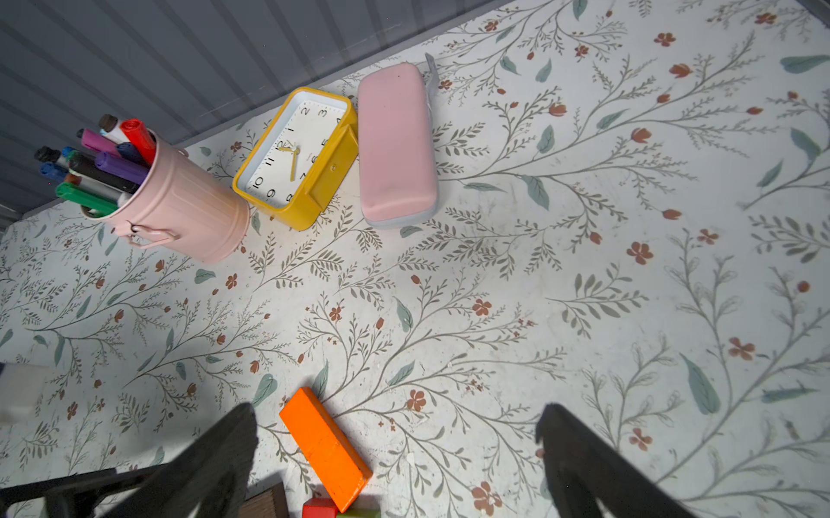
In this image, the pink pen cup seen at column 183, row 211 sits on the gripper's left.
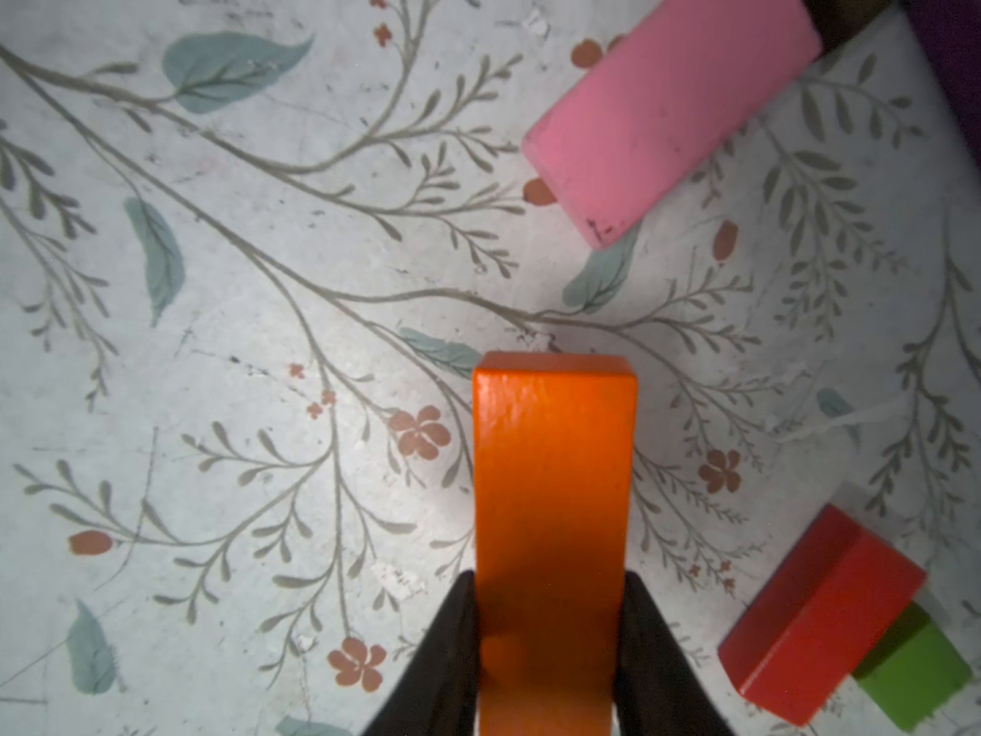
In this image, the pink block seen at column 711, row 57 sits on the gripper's right.
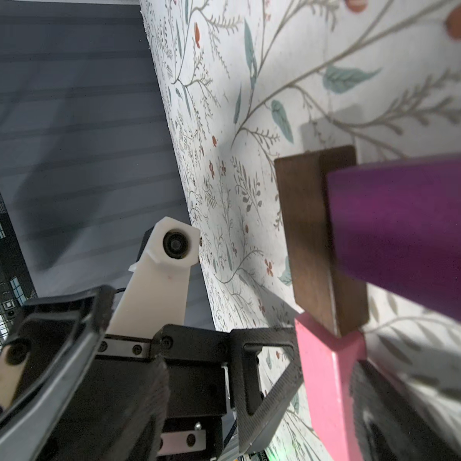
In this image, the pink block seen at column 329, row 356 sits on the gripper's right.
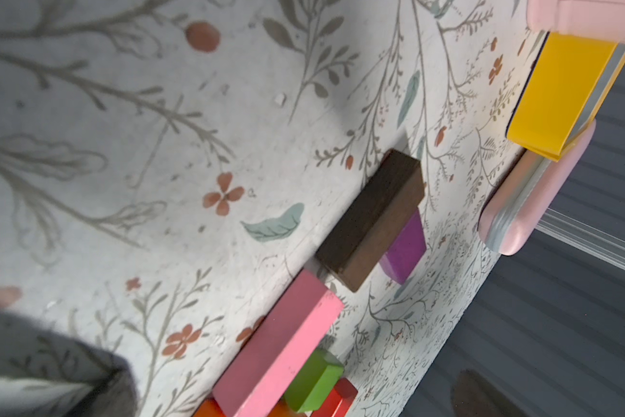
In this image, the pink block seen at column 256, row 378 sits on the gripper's left.
